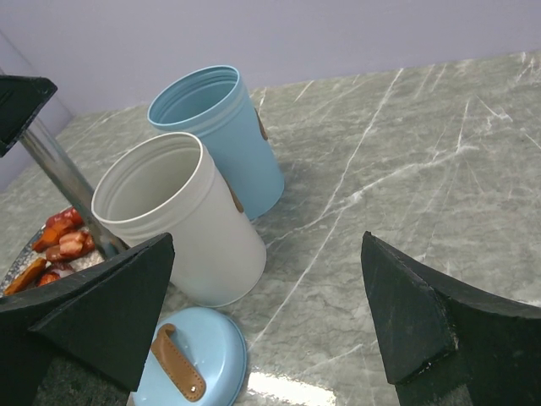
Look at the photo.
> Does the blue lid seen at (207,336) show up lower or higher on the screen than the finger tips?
In the image, the blue lid seen at (207,336) appears lower than the finger tips.
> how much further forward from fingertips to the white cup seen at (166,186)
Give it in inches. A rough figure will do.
The white cup seen at (166,186): 6in.
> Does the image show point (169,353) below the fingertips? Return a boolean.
True.
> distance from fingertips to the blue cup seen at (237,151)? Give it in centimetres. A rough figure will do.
22cm in a straight line.
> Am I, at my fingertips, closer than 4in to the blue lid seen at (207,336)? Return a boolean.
false
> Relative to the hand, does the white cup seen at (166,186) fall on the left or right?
Hmm, left.
